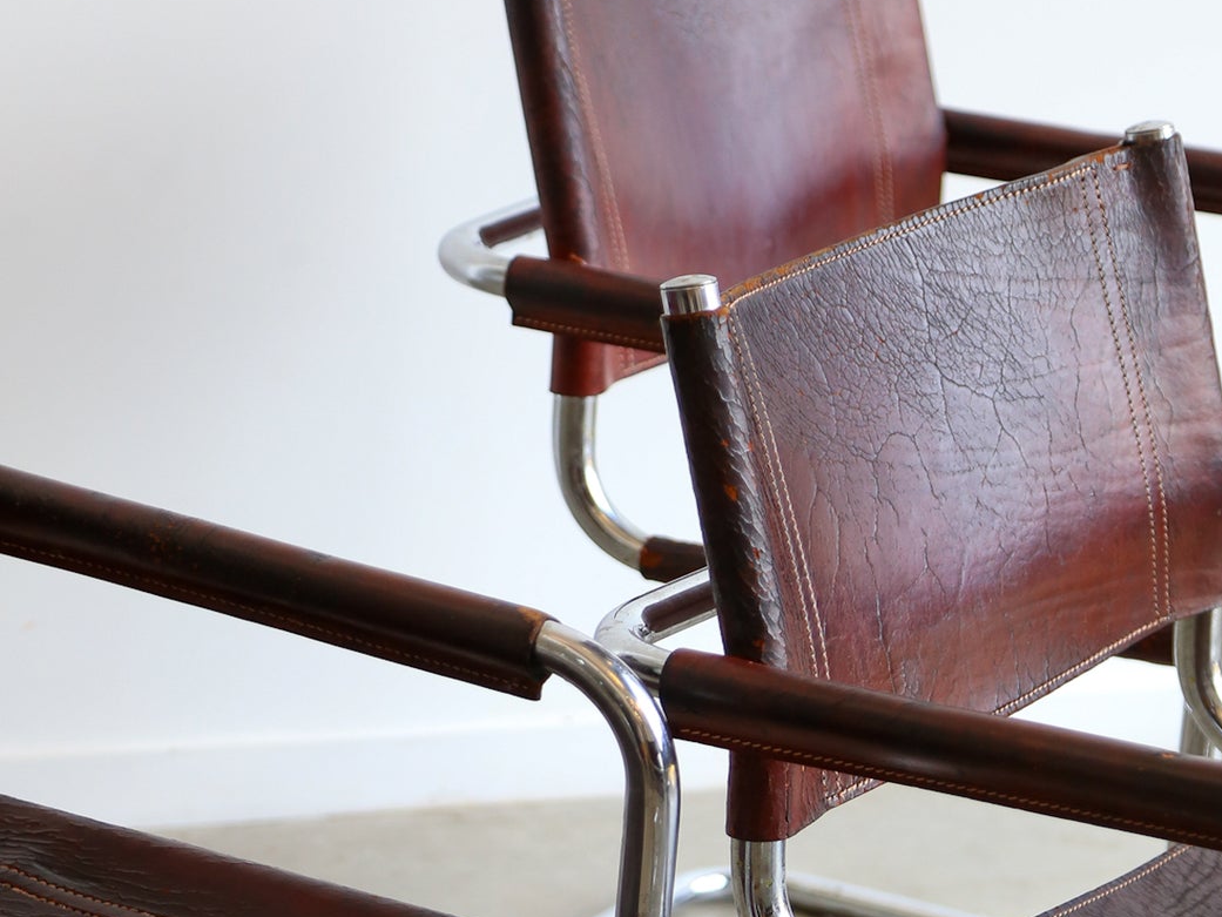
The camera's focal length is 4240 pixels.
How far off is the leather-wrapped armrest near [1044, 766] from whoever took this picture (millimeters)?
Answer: Roughly 2129 millimeters
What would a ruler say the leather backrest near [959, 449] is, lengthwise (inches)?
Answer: Roughly 17.3 inches
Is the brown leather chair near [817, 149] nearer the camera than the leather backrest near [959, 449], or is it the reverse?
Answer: The leather backrest
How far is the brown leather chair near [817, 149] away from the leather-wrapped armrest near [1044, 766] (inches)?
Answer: Roughly 39.6 inches
